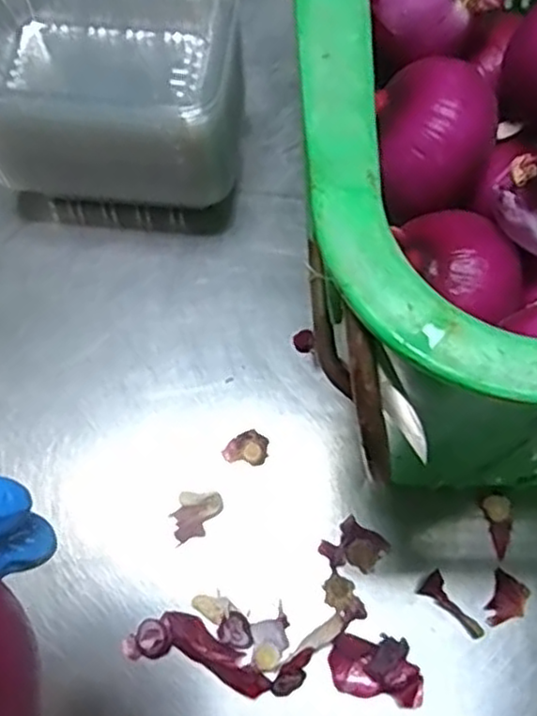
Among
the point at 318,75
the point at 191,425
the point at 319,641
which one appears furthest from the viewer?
the point at 191,425

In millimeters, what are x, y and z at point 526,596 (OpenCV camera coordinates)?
(168, 155, 458)

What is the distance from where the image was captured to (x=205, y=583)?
468mm

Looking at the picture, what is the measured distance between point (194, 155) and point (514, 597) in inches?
14.29

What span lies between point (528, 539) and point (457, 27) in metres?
0.34

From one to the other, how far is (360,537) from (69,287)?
28.8 cm

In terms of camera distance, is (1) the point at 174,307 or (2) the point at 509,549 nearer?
(2) the point at 509,549

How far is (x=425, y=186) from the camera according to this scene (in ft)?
1.49

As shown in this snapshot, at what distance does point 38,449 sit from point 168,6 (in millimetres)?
334

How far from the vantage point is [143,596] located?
46.6 centimetres

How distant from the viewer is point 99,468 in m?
0.50

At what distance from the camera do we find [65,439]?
1.673ft

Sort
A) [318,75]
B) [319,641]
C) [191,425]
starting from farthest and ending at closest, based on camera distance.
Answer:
[191,425] → [319,641] → [318,75]

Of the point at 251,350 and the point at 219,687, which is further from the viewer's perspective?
the point at 251,350

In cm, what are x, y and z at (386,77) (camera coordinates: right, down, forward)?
(8.1, -19.3, 49.0)

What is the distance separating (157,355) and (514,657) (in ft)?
1.05

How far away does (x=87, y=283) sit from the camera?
55.7 cm

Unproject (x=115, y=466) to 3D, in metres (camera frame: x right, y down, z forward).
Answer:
(-0.106, 0.076, 0.499)

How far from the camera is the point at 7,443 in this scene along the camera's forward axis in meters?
0.51

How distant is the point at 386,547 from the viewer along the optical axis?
472 millimetres

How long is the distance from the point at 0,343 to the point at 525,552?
0.40m

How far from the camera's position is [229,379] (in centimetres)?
51.9

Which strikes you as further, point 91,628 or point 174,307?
point 174,307
